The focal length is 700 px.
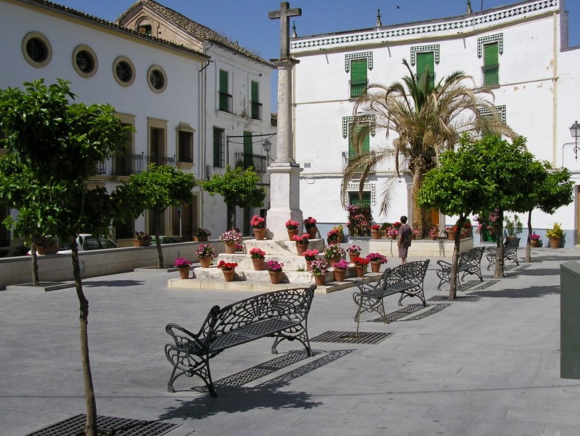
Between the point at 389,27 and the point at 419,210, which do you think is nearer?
the point at 419,210

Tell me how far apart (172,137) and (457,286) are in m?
18.1

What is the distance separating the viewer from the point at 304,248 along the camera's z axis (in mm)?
15453

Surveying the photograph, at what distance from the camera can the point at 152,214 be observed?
2828cm

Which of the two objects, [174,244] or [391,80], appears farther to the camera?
[391,80]

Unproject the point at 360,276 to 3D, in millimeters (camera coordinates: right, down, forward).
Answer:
(1662, 1380, 16384)

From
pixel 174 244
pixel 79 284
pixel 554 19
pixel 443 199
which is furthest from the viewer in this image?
pixel 554 19

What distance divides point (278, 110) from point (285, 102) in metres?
0.27

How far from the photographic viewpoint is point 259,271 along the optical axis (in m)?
15.2

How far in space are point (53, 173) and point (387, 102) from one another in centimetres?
1947

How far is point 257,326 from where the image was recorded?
788 centimetres

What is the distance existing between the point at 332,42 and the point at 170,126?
353 inches

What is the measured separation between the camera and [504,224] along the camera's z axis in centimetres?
2965

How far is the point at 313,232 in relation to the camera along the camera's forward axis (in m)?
16.5

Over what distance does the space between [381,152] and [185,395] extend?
63.9 ft

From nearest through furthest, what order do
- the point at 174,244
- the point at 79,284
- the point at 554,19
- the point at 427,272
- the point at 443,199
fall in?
1. the point at 79,284
2. the point at 443,199
3. the point at 427,272
4. the point at 174,244
5. the point at 554,19

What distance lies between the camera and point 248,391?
6668 millimetres

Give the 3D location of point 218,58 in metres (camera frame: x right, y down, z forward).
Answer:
(-3.35, -7.45, 32.70)

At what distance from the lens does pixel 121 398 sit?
255 inches

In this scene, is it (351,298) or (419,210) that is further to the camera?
(419,210)

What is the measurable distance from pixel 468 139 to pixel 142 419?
9.98 metres

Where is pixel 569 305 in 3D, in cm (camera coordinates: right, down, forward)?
(169, 53, 425)

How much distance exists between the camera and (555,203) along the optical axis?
22111mm
